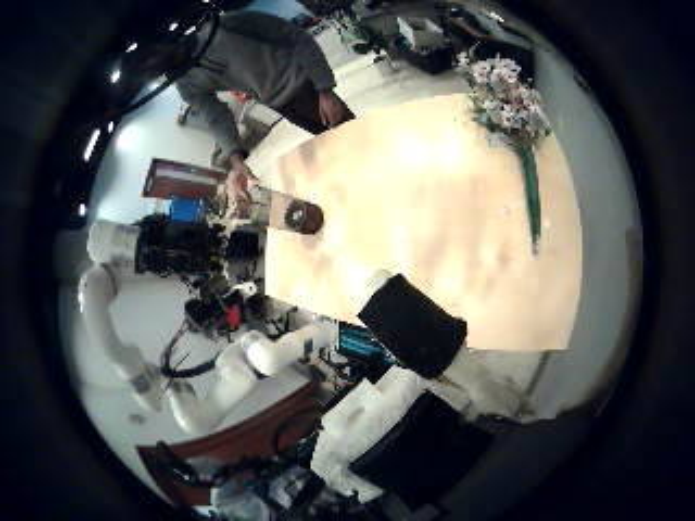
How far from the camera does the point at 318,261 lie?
596 millimetres

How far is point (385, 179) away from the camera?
0.455 meters

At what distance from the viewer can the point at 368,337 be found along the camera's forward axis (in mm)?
564

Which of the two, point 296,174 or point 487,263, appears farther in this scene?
point 296,174

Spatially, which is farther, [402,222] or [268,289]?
[268,289]

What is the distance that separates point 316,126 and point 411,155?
594 millimetres

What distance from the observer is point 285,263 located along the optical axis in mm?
707

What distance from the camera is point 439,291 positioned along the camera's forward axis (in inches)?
14.70

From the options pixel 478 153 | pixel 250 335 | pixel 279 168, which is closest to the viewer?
pixel 478 153

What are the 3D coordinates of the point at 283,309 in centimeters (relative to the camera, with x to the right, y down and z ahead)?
(-72.2, 63.8, 186.9)

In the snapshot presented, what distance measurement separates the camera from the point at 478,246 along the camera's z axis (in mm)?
321

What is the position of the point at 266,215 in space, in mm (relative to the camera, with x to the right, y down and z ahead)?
(-208, -110, 412)

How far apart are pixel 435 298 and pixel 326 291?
1.157 ft

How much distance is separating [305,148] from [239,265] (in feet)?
7.708

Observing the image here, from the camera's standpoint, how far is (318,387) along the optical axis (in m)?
1.554

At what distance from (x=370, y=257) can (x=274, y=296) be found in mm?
535

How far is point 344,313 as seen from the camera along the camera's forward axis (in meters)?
0.532

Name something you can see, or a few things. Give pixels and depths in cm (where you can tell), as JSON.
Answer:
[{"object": "person", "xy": [261, 66]}, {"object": "vase", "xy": [294, 213], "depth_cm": 47.5}]
